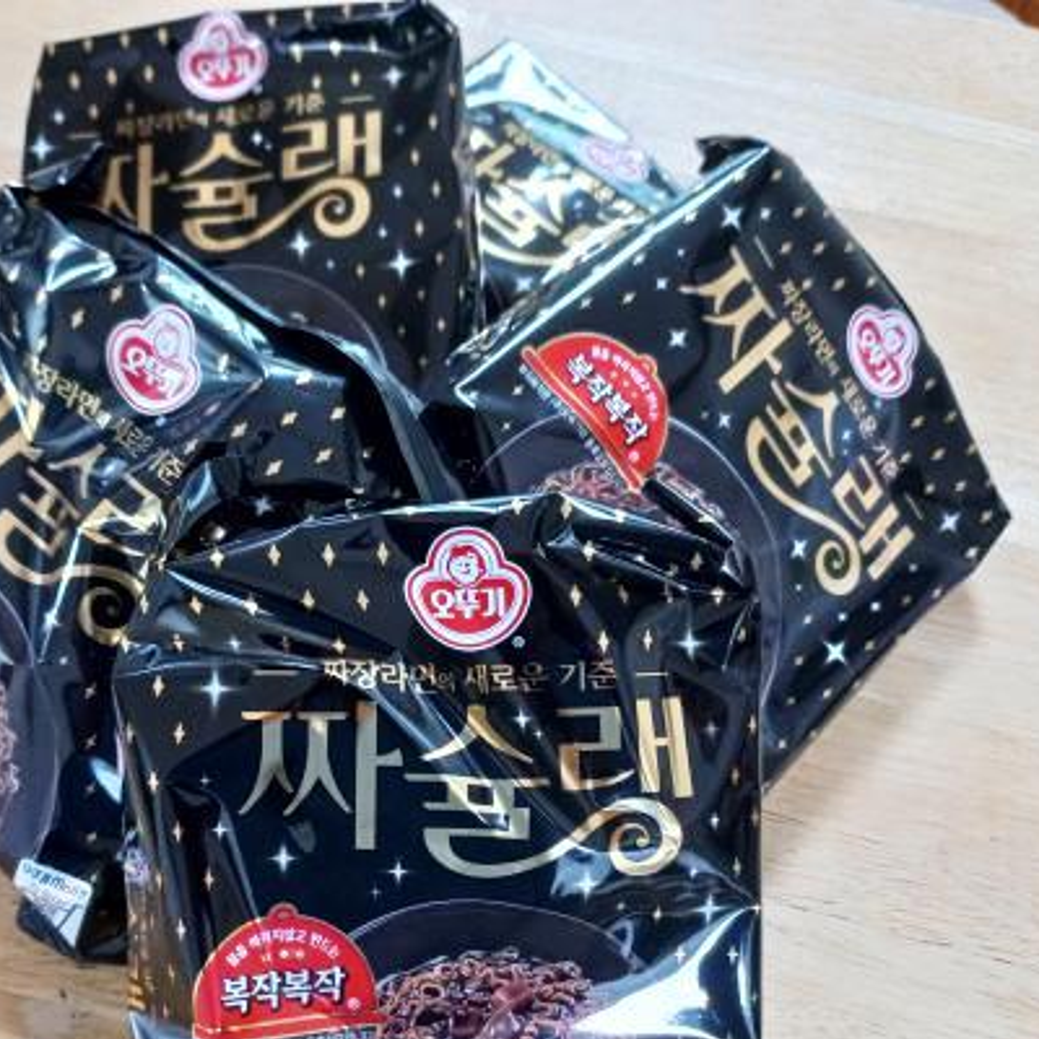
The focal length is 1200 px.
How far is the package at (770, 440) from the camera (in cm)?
32.9
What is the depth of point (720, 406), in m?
0.309
